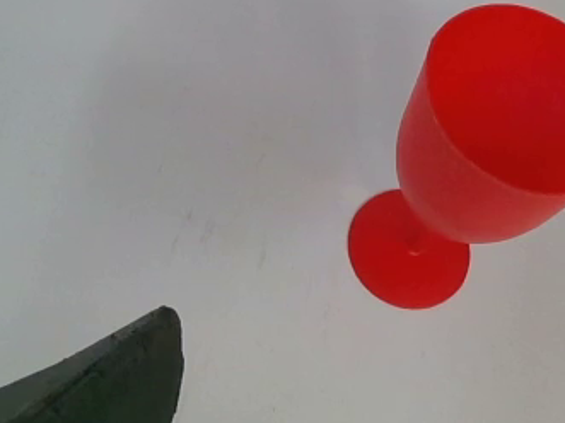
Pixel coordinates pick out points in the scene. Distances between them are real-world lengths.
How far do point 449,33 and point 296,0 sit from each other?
0.720 feet

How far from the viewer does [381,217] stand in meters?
0.394

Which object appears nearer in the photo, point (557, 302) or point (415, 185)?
point (415, 185)

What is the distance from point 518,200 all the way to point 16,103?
297 millimetres

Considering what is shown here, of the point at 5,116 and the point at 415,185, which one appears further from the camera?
the point at 5,116

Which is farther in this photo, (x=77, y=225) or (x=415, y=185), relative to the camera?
(x=77, y=225)

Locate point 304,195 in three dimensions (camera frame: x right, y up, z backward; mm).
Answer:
(14, 9, -398)

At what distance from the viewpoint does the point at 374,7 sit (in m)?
0.454

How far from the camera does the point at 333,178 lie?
0.403 meters

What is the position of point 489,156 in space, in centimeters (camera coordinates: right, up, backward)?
(7.2, 2.0, -22.6)

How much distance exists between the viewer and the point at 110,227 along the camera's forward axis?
1.249 ft

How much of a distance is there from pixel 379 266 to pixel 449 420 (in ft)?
0.312

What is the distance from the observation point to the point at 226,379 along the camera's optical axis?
35.4 cm

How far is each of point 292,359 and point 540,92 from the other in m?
0.190

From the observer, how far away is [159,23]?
433 millimetres

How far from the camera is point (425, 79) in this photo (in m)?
0.234

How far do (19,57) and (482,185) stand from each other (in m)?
0.300

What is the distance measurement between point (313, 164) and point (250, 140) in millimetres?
40

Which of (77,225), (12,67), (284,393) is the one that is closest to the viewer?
(284,393)

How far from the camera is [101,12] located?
43.2cm

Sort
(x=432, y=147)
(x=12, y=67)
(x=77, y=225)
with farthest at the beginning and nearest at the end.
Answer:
1. (x=12, y=67)
2. (x=77, y=225)
3. (x=432, y=147)

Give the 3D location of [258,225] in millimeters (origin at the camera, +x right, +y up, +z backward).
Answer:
(-12, -9, -388)

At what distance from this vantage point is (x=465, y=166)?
225 mm
